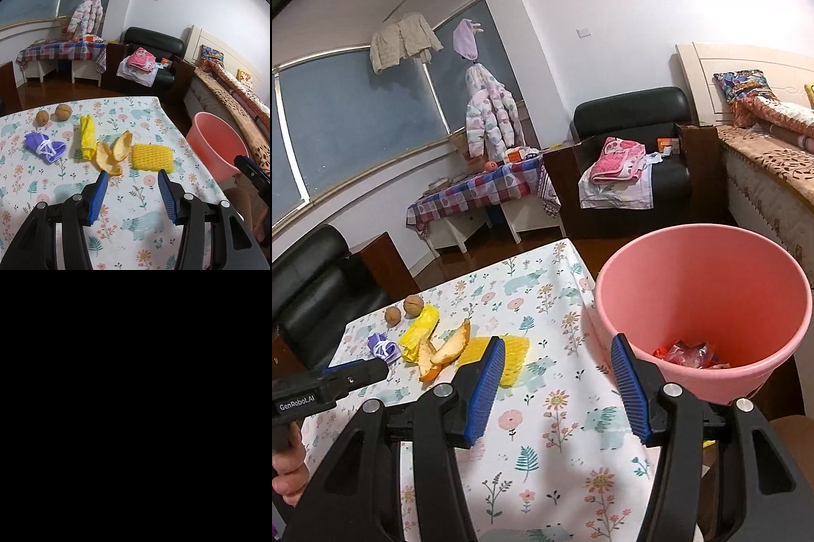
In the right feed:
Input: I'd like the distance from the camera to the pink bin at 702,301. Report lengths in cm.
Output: 30.6 cm
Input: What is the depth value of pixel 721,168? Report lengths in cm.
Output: 91.4 cm
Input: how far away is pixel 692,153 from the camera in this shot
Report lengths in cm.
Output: 93.6 cm
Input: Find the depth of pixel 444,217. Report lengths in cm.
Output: 184.0 cm
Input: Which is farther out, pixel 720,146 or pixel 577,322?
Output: pixel 720,146
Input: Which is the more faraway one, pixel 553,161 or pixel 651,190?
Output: pixel 553,161
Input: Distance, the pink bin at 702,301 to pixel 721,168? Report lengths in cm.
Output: 100.6 cm
